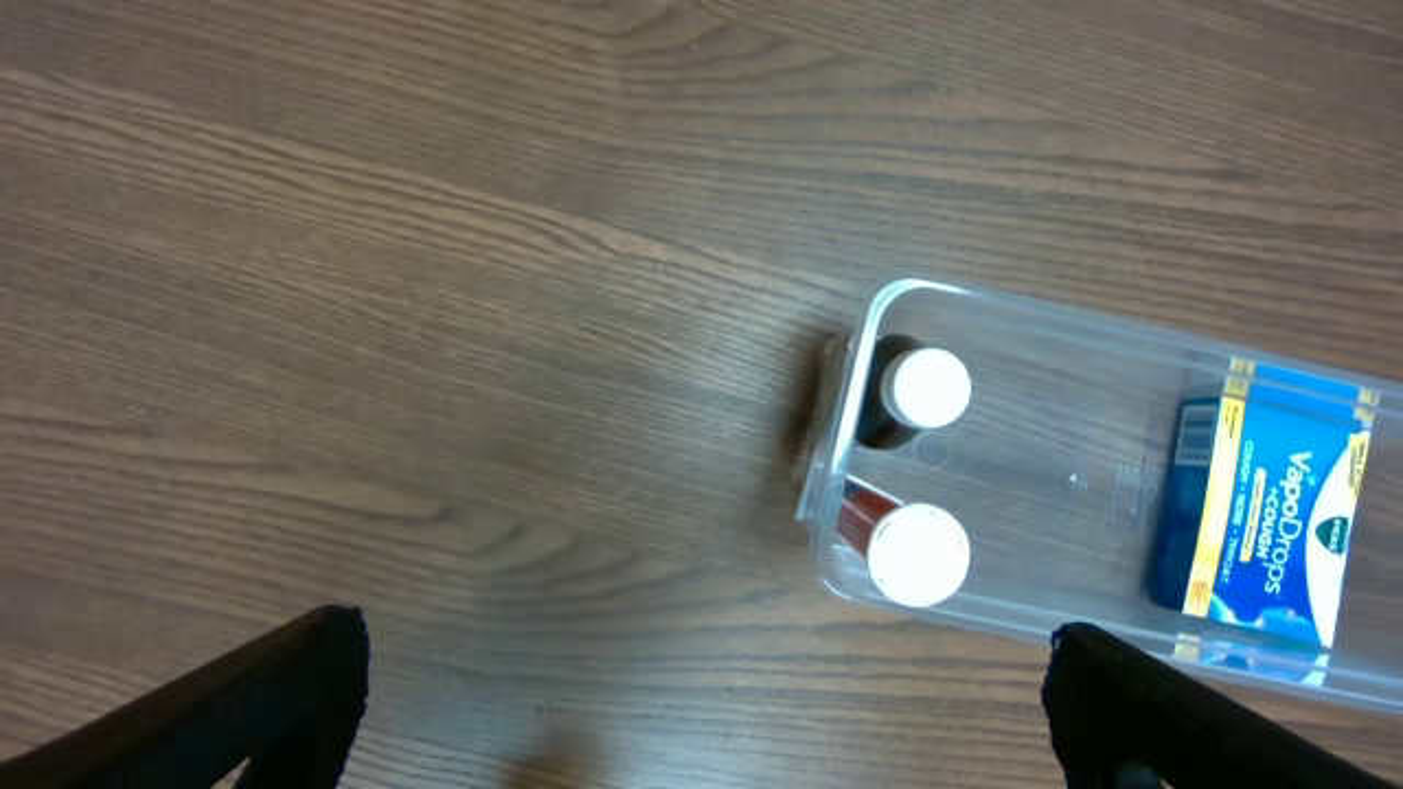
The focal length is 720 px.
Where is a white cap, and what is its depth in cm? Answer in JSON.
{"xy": [917, 549], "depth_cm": 23.6}
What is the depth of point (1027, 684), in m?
0.38
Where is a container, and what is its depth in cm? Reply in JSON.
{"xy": [1044, 470], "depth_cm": 38.3}
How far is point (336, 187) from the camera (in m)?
0.36
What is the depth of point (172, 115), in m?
0.36
